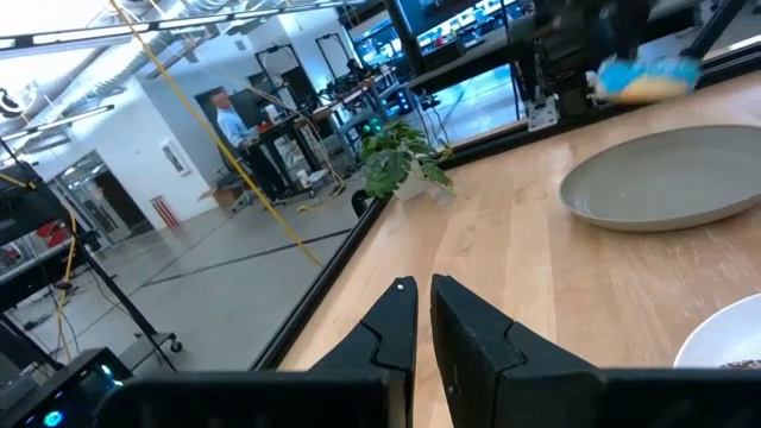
Along the approach direction, how far is the white plate located at (722, 342) past the fingertips? Give it in inches. Roughly is fine. Reply in plain English. The white plate located at (722, 342): 4 inches.
Is the white plate located at (722, 342) sitting left or right of the fingertips? Reply in plain English. I'd say right.
In this camera frame, is the white plate located at (722, 342) above or below where the gripper is pointing, i.e. should it move up or down? Reply in plain English. Down from the camera's view.
